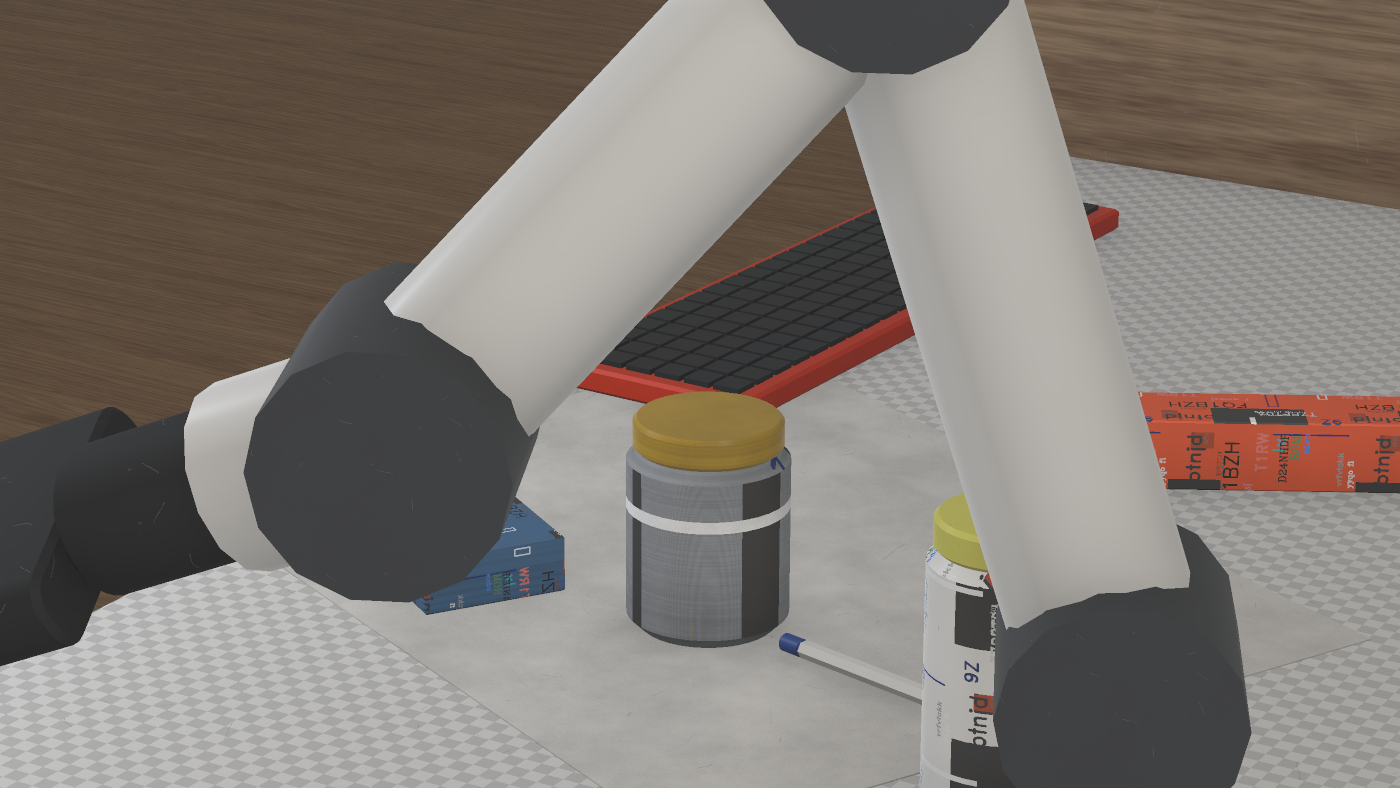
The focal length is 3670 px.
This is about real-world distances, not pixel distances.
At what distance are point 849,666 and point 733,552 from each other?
0.242 feet

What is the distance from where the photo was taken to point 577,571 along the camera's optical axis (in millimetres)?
1767

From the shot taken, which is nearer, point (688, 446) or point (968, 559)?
point (968, 559)

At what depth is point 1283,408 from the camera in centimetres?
188.0

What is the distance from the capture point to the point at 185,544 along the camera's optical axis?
1.332 m

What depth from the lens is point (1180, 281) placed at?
2.202 metres

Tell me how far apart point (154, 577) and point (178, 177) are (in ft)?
13.045

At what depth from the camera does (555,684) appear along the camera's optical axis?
164.2 cm

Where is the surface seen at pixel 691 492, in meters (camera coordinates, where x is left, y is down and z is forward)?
(0.004, 0.044, 1.650)

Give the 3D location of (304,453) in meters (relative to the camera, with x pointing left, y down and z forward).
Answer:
(0.137, 0.021, 1.268)

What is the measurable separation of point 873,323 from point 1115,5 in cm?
43.3

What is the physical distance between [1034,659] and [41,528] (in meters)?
0.369

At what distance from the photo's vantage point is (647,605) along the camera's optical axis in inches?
66.17

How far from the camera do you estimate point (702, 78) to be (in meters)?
1.271

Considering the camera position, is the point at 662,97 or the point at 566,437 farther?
the point at 566,437

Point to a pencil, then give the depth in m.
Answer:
(851, 667), 1.646 m

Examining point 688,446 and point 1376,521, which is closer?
point 688,446

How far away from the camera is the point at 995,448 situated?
4.367 ft
